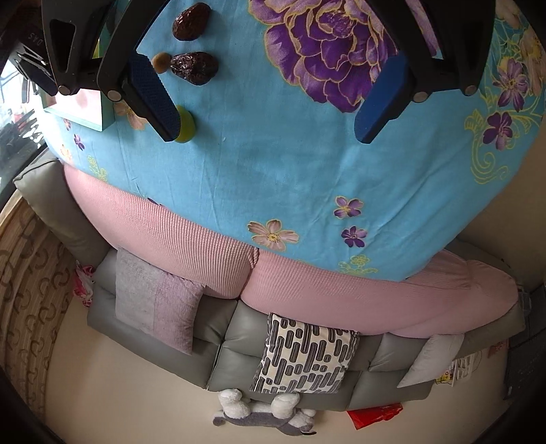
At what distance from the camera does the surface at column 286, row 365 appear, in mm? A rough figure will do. 621
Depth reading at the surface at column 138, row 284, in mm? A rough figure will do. 638
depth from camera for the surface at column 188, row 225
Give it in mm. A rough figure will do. 446
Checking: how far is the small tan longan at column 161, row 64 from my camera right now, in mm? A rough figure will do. 173
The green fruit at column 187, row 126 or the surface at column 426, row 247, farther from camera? surface at column 426, row 247
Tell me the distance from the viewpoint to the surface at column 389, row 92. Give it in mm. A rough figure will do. 65
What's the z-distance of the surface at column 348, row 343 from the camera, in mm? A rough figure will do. 633
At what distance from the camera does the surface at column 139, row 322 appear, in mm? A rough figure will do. 647
